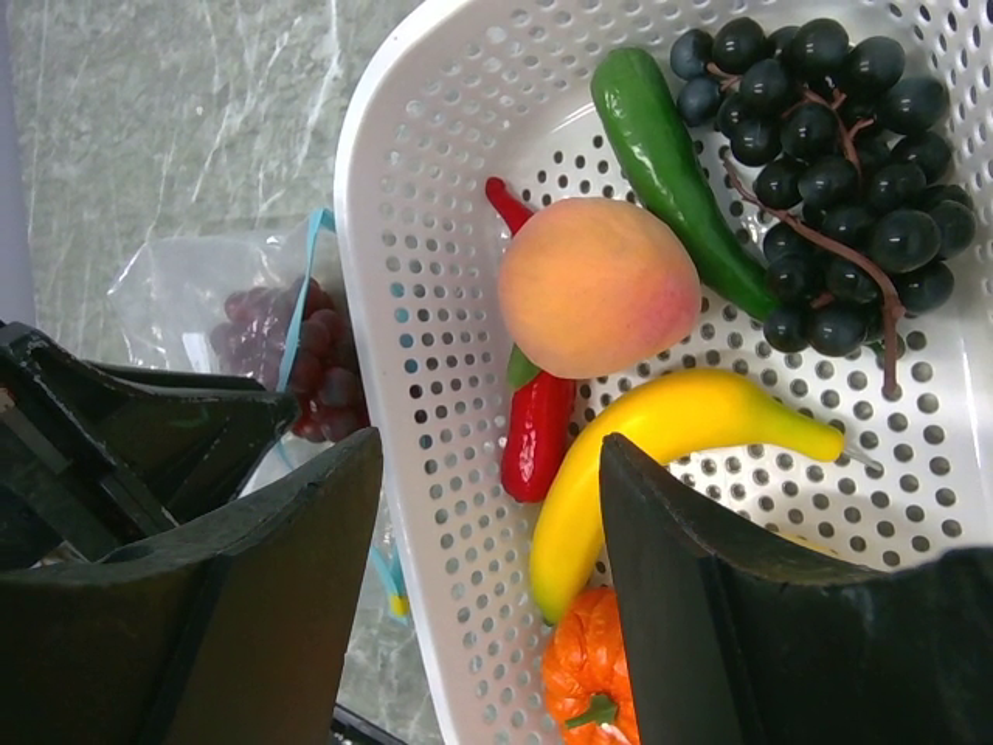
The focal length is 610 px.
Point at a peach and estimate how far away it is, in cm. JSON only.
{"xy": [598, 278], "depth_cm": 21.2}
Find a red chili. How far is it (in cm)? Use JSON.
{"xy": [543, 404], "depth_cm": 28.2}
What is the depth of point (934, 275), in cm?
19.0
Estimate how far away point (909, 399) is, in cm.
22.8
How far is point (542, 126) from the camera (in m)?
0.291
